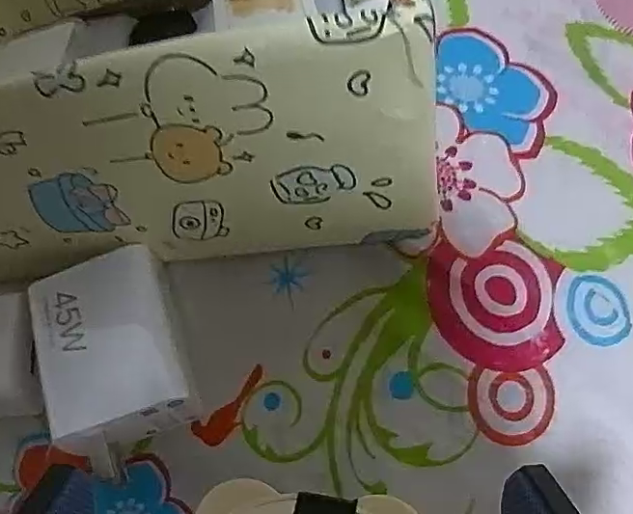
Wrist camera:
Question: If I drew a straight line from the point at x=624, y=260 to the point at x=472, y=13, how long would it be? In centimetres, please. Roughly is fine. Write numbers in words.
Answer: Fourteen centimetres

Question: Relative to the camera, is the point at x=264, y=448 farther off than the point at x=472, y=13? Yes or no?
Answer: No

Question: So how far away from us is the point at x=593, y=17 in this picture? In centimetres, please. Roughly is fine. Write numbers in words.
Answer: Twenty-seven centimetres

